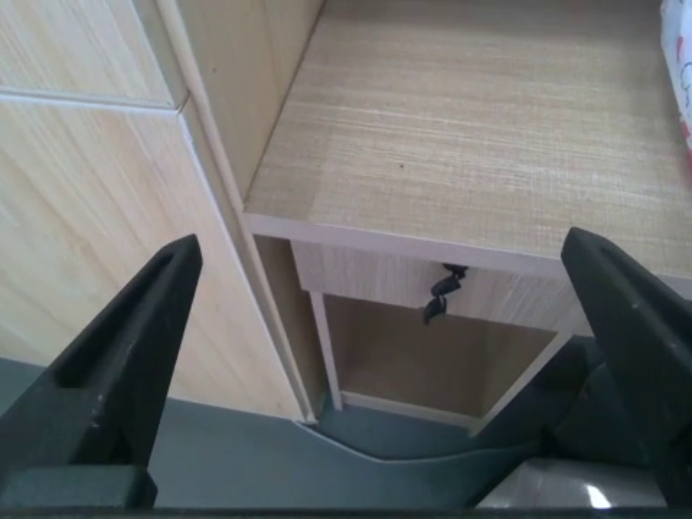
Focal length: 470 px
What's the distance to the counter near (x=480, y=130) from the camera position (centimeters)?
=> Around 39.4cm.
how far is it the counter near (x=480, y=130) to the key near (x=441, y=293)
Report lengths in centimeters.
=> Around 13.9cm.
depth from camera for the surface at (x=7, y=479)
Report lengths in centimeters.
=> Around 6.2cm.
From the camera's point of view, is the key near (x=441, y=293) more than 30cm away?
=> Yes.
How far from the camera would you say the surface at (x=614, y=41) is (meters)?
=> Around 0.458m.
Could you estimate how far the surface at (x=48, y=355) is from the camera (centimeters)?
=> Around 77.5cm.
